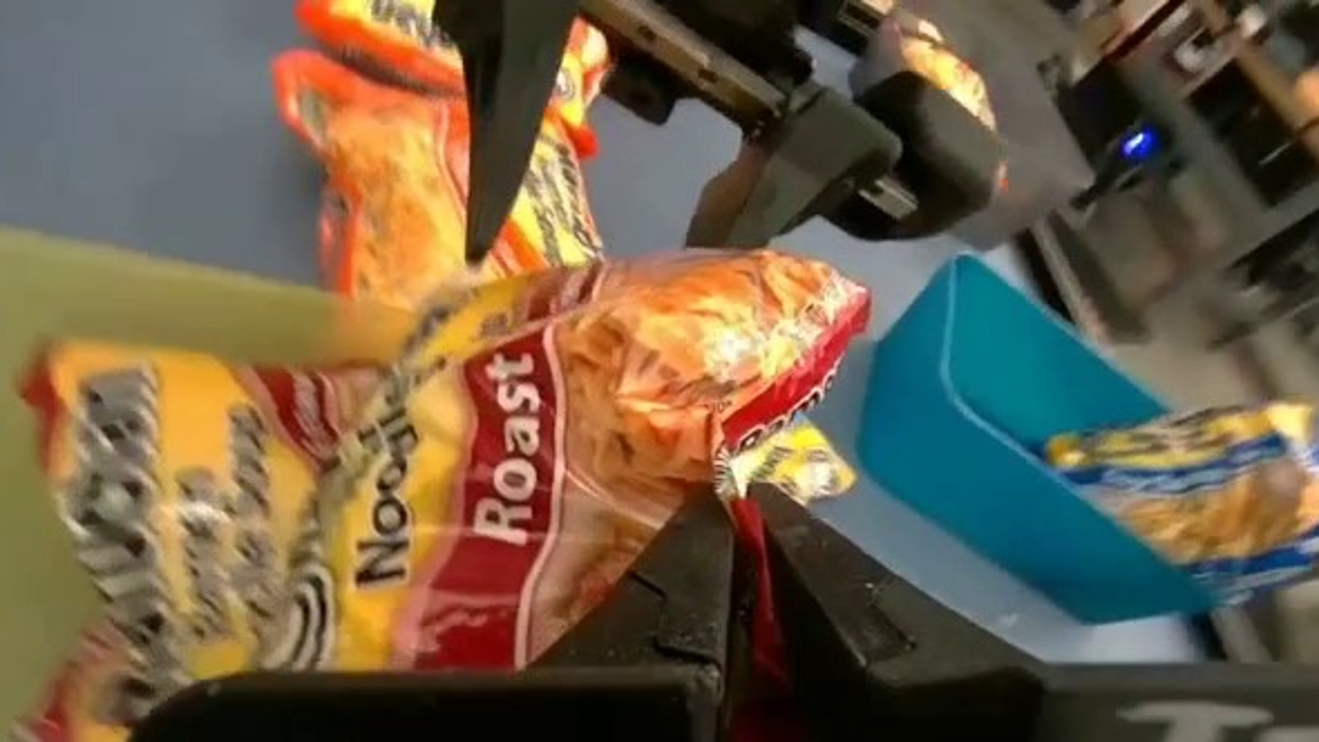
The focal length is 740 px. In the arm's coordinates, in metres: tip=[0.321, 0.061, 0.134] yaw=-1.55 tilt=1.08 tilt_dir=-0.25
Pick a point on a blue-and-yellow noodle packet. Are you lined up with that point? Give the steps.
Blue-and-yellow noodle packet: pixel (1219, 479)
Spot straight below the gripper: (505, 736)
Error right in the image ≈ 0.306 m
Error up in the image ≈ 0.130 m
Image right, in the arm's axes = (cos(yaw), sin(yaw)) = (cos(-1.55), sin(-1.55)) = (0.021, -1.000)
Image up, in the arm's axes = (-sin(yaw), cos(yaw)) = (1.000, 0.021)
Move = error right × image right + error up × image up = 0.306 × (0.021, -1.000) + 0.130 × (1.000, 0.021) = (0.136, -0.303) m
Goal = tip + move = (0.321, 0.061) + (0.136, -0.303) = (0.457, -0.242) m
Distance to move = √(0.136² + (-0.303)²) = 0.332 m
Lined up (within 0.02 m)? 0.332 ≥ 0.02, so no
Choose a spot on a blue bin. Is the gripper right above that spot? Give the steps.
Blue bin: pixel (987, 376)
Spot straight below the gripper: (505, 736)
Error right in the image ≈ 0.246 m
Error up in the image ≈ 0.216 m
Image right, in the arm's axes = (cos(yaw), sin(yaw)) = (cos(-1.55), sin(-1.55)) = (0.021, -1.000)
Image up, in the arm's axes = (-sin(yaw), cos(yaw)) = (1.000, 0.021)
Move = error right × image right + error up × image up = 0.246 × (0.021, -1.000) + 0.216 × (1.000, 0.021) = (0.221, -0.241) m
Goal = tip + move = (0.321, 0.061) + (0.221, -0.241) = (0.542, -0.180) m
Distance to move = √(0.221² + (-0.241)²) = 0.327 m
Lined up (within 0.02 m)? 0.327 ≥ 0.02, so no
